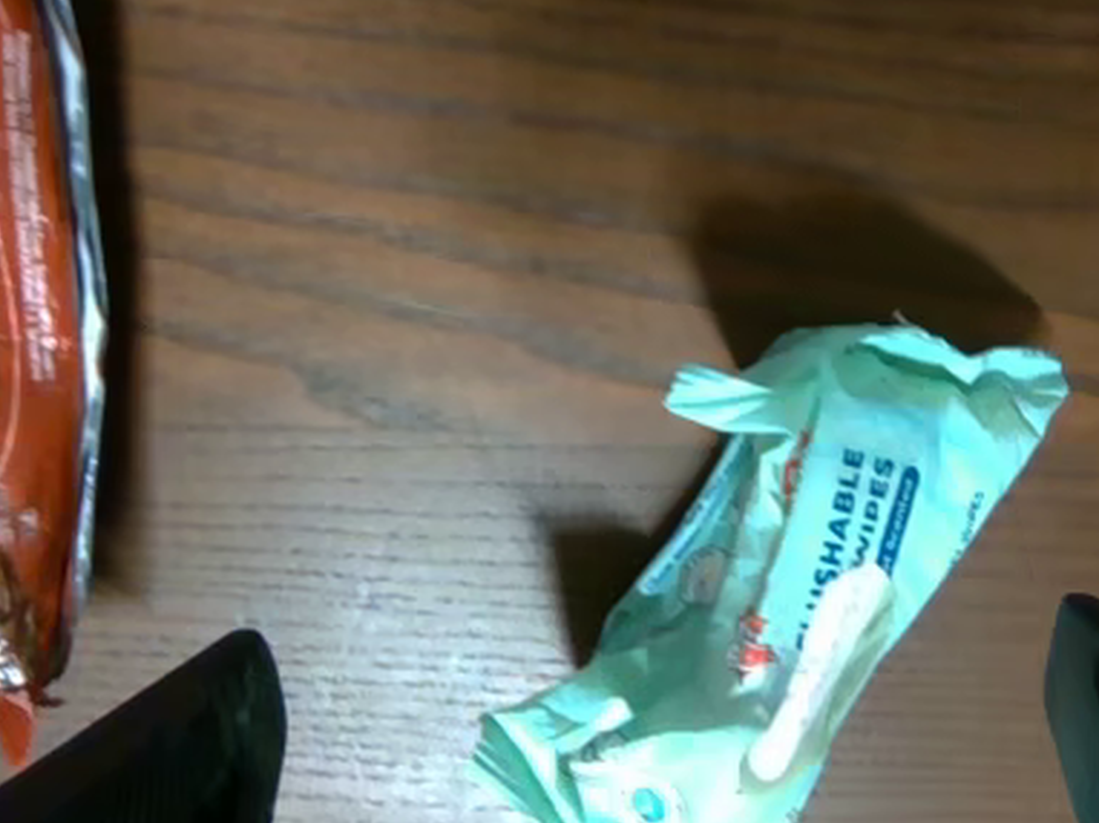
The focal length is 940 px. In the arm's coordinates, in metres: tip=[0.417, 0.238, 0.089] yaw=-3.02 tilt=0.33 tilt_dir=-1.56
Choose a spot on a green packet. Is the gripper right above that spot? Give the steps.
Green packet: pixel (663, 755)
Going straight down, the gripper lands at: (621, 482)
Gap right in the picture ≈ 0.007 m
Gap up in the picture ≈ -0.037 m
Picture right, in the arm's axes = (cos(yaw), sin(yaw)) = (cos(-3.02), sin(-3.02)) = (-0.993, -0.121)
Picture up, in the arm's axes = (-sin(yaw), cos(yaw)) = (0.121, -0.993)
Move = gap right × picture right + gap up × picture up = 0.007 × (-0.993, -0.121) + (-0.037) × (0.121, -0.993) = (-0.011, 0.036) m
Goal = tip + move = (0.417, 0.238) + (-0.011, 0.036) = (0.406, 0.274) m
Distance to move = √((-0.011)² + 0.036²) = 0.038 m
Lined up (within 0.02 m)? 0.038 ≥ 0.02, so no
